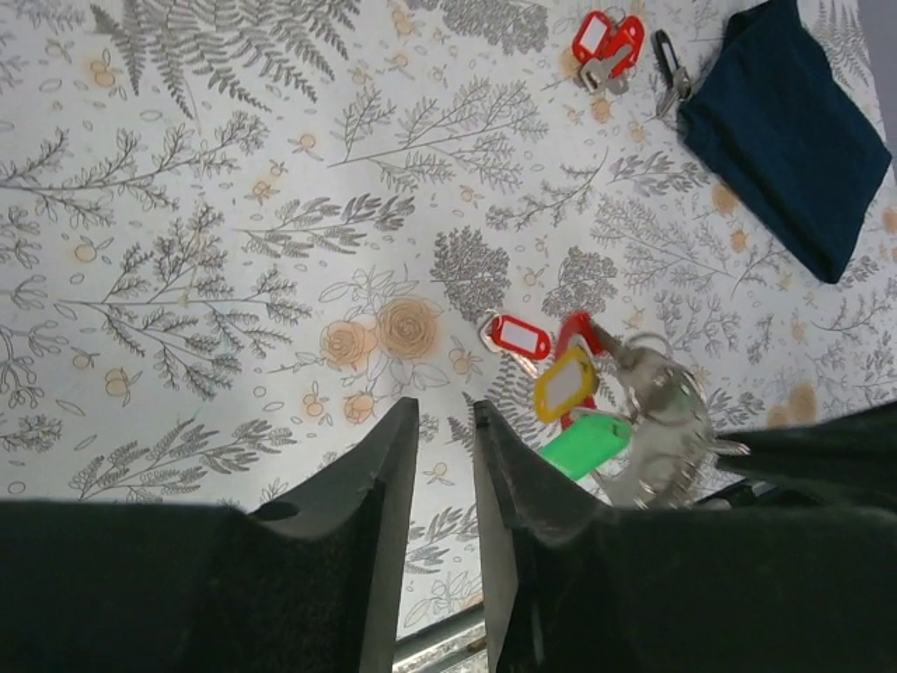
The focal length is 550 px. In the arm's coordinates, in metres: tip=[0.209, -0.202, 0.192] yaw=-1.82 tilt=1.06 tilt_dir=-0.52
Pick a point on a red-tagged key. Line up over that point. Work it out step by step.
Red-tagged key: pixel (515, 335)
Where the gripper would land: (308, 410)
Gap right in the image ~ 0.135 m
Gap up in the image ~ 0.050 m
Image right, in the arm's axes = (cos(yaw), sin(yaw)) = (cos(-1.82), sin(-1.82)) = (-0.247, -0.969)
Image up, in the arm's axes = (-sin(yaw), cos(yaw)) = (0.969, -0.247)
Move = gap right * image right + gap up * image up = 0.135 * (-0.247, -0.969) + 0.050 * (0.969, -0.247) = (0.015, -0.143) m
Target = tip + move = (0.209, -0.202) + (0.015, -0.143) = (0.224, -0.345) m
Length of the move = sqrt(0.015**2 + (-0.143)**2) = 0.144 m
Lined up before the move (within 0.02 m)? 0.144 >= 0.02, so no
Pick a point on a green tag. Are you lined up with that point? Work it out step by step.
Green tag: pixel (596, 438)
Where the gripper would land: (308, 410)
Gap right in the image ~ 0.079 m
Gap up in the image ~ -0.011 m
Image right, in the arm's axes = (cos(yaw), sin(yaw)) = (cos(-1.82), sin(-1.82)) = (-0.247, -0.969)
Image up, in the arm's axes = (-sin(yaw), cos(yaw)) = (0.969, -0.247)
Move = gap right * image right + gap up * image up = 0.079 * (-0.247, -0.969) + (-0.011) * (0.969, -0.247) = (-0.030, -0.074) m
Target = tip + move = (0.209, -0.202) + (-0.030, -0.074) = (0.179, -0.276) m
Length of the move = sqrt((-0.030)**2 + (-0.074)**2) = 0.080 m
Lined up (within 0.02 m)? 0.080 >= 0.02, so no
